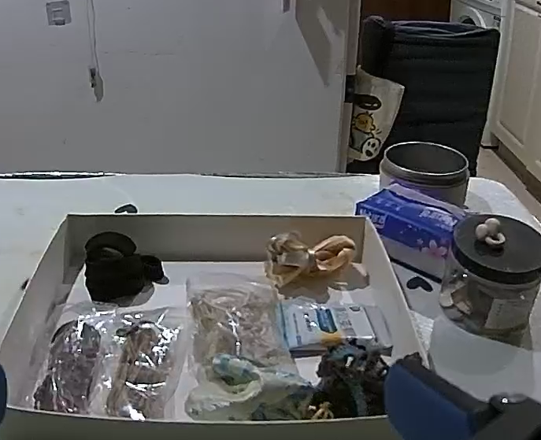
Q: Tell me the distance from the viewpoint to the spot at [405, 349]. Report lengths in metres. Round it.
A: 0.47 m
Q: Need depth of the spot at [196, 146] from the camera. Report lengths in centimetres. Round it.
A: 144 cm
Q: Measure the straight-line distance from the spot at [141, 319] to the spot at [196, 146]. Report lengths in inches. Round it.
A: 38 in
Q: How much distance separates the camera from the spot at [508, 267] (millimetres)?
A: 500 mm
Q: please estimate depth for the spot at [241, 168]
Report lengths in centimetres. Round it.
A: 148 cm
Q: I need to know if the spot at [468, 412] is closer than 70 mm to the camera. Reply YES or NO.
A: NO
